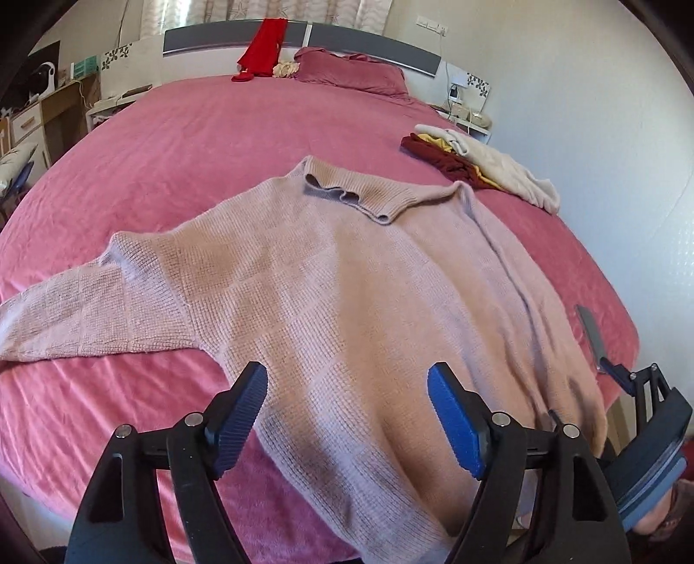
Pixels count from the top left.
How far does the pink bed at pixel (195,129) lie from the point of view of this shot? Give it in centimetres. Don't use digits.
Forty-five centimetres.
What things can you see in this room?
I can see a bed with a headboard and a pillow, a knitted sweater, a pile of folded clothes, a red cloth, a curtain, a desk and gripper fingers.
At what distance from the camera does the spot at (479,124) appear? Give it in centimetres. Don't use digits.
One hundred sixty centimetres.
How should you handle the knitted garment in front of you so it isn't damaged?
Grip a thick fold of the fabric gently and lift slowly so the knit doesn't snag or stretch.
What's the range from the camera to the spot at (258,134)? Give it in centimetres. Don't use digits.
Forty-six centimetres.
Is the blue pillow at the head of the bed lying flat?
The pillow there is pink, not blue.
Checking: how far is the pink sweater at pixel (347,282) from my camera right now? Give it in centimetres. Don't use digits.
Twenty-seven centimetres.
